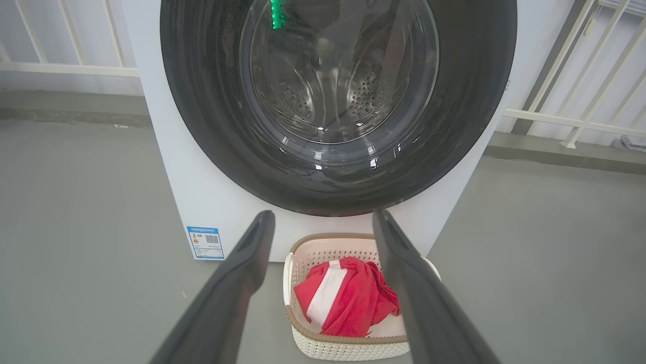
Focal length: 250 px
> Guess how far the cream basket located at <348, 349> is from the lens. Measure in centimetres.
38.1
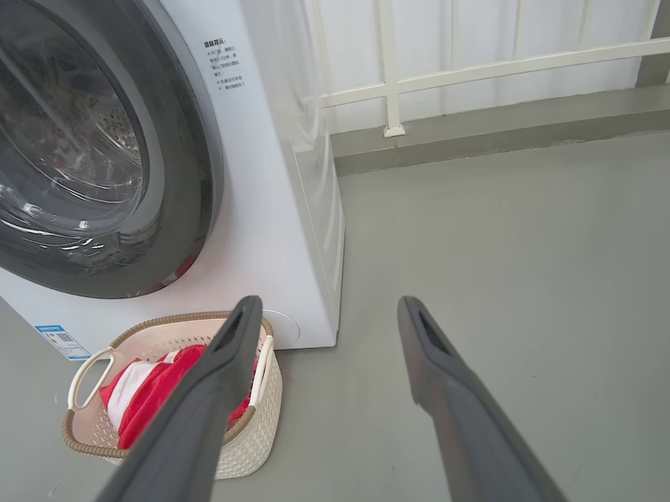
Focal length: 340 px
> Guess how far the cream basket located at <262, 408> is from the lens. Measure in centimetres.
43.8
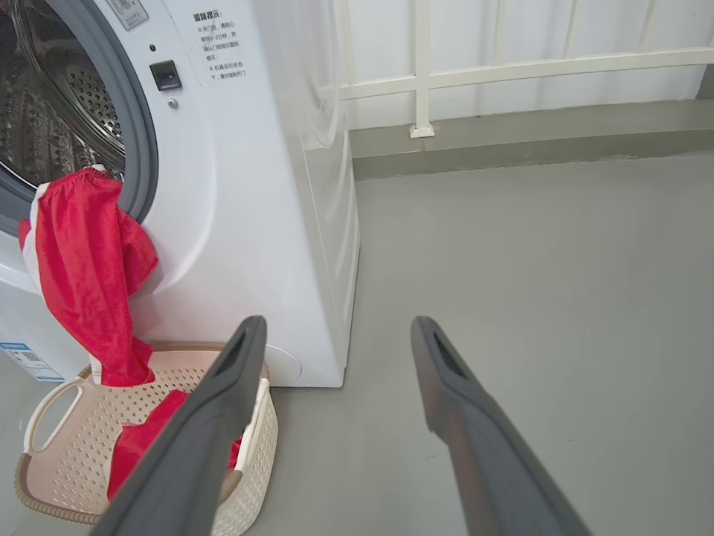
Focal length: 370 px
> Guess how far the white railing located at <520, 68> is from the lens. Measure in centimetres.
103.2
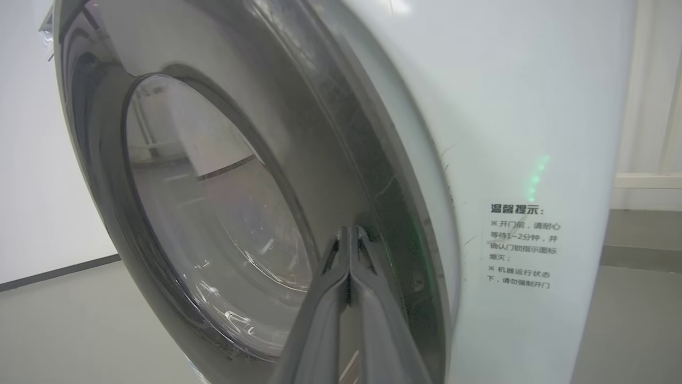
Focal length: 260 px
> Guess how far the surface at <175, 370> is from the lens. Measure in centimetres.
67.9
